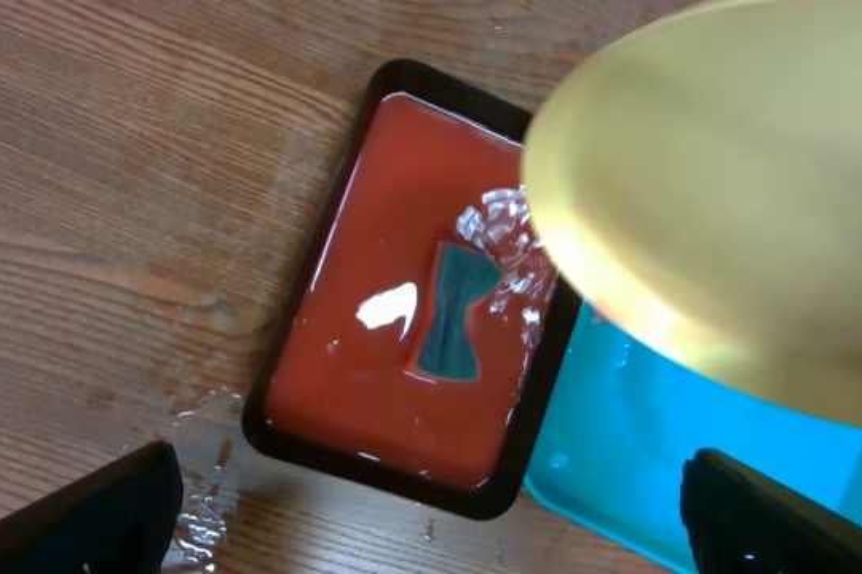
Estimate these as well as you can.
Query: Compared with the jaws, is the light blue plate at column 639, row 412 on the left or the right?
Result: right
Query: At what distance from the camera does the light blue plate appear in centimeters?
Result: 40.0 cm
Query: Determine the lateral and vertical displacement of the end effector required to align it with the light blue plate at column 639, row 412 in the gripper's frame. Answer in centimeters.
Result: right 15.9 cm, down 19.0 cm
